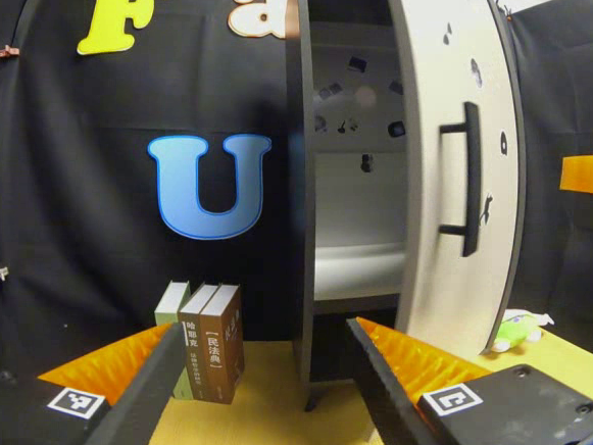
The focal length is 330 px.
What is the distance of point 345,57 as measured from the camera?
0.717m

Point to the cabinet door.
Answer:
[442,107]

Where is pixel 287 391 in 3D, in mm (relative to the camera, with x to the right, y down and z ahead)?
(-8, 429, 635)

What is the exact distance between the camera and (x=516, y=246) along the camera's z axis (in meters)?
0.480

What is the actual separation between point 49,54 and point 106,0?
252mm

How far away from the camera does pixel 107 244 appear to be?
0.742m

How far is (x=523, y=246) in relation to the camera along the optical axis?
1141 millimetres

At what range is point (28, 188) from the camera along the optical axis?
0.628 metres

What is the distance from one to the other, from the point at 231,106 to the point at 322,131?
253 millimetres

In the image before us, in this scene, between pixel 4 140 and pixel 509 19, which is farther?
pixel 509 19

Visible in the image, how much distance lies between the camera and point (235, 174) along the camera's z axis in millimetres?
817

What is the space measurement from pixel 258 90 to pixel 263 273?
1.834 ft

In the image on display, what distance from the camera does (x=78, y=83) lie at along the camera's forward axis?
64.2 centimetres

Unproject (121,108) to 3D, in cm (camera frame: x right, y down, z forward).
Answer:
(-44.8, -32.1, 70.2)

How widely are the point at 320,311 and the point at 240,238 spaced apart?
42.8cm

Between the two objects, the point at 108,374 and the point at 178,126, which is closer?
the point at 108,374

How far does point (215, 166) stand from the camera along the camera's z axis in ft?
2.636
